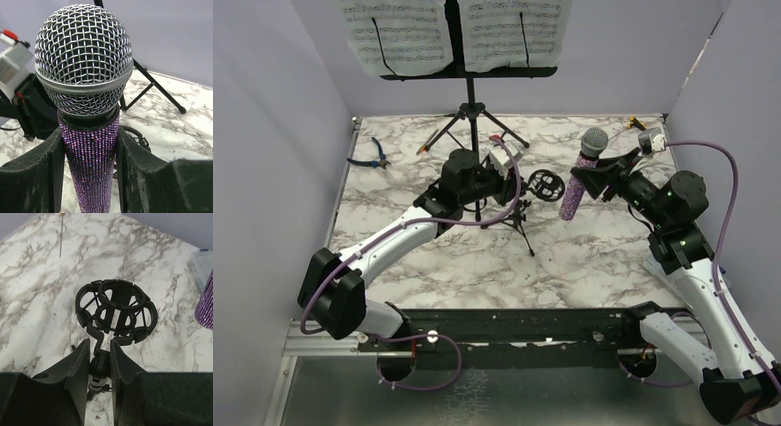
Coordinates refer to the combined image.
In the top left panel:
Estimate the real-world distance between the point at column 180, row 147 and the purple microphone at column 88, row 111. Roughly is fine. Tell me briefly.
=> Looks like 48 centimeters.
Any idea how far the point at column 161, row 90 is from the point at column 201, row 27? Roughly is fine. Tell me briefly.
=> About 23 centimeters.
The point at column 201, row 27 closer than the purple microphone at column 88, row 111? Yes or no?
=> No.
